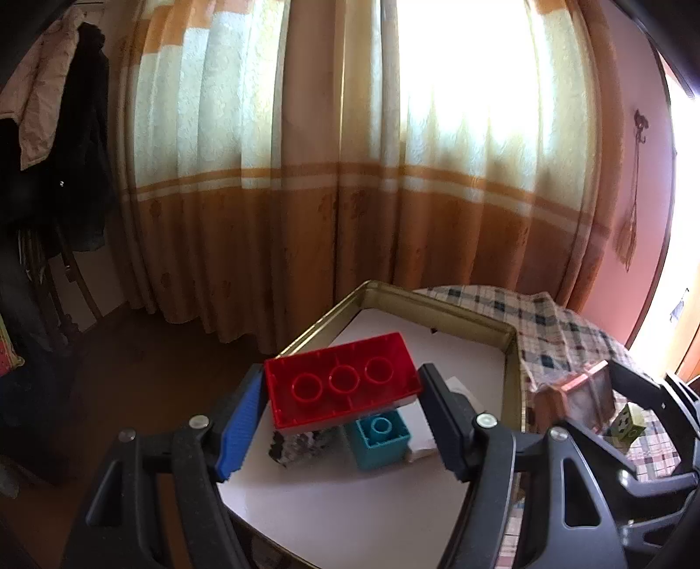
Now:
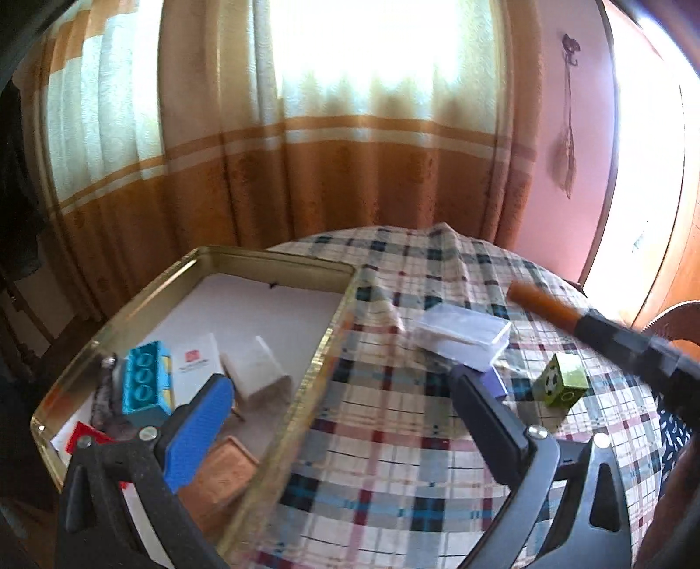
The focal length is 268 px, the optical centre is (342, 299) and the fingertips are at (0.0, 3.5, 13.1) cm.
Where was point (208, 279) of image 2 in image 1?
[366, 313]
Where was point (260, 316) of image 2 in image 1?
[435, 359]
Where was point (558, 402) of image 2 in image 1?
[626, 437]
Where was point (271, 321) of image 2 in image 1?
[445, 364]
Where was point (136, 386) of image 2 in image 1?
[372, 417]
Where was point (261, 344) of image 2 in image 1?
[459, 384]
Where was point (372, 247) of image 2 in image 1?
[495, 307]
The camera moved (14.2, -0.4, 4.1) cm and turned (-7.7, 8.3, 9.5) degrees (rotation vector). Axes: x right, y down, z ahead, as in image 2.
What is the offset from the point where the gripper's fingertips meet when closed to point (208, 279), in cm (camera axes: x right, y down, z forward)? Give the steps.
In image 1: (366, 313)
Lens distortion: too large to triangulate
Depth ≈ 29.5 cm
Right of the camera ≈ -16.1 cm
Down from the camera ≈ -2.4 cm
Offset = (right, down, depth) − fingertips = (-16.1, -2.4, 29.5) − (0.0, 3.5, 13.1) = (-16.1, -5.9, 16.4) cm
Between the fingers? no
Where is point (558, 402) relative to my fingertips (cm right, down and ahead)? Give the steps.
In image 1: (626, 437)
Lens distortion: too large to triangulate
Depth ≈ 15.9 cm
Right of the camera ≈ 18.3 cm
Down from the camera ≈ 8.7 cm
Offset = (right, down, depth) − fingertips = (18.3, 8.7, 15.9) − (0.0, 3.5, 13.1) = (18.3, 5.2, 2.8) cm
Between the fingers? no
